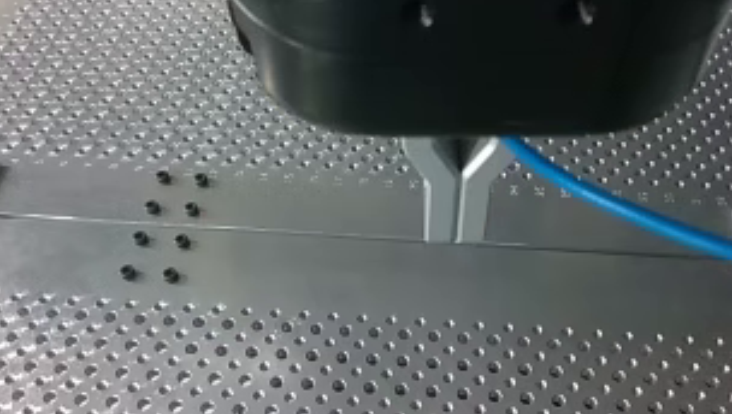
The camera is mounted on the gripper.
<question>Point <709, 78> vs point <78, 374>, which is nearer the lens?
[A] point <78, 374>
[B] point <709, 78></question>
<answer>A</answer>
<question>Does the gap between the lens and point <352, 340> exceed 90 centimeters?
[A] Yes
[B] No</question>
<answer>B</answer>
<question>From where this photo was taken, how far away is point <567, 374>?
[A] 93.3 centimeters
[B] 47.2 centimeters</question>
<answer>B</answer>
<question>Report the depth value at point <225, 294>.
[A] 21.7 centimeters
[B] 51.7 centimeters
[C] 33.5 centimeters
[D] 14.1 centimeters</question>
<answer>B</answer>
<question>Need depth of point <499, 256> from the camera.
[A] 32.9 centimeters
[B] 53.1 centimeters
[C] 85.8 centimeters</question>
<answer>B</answer>
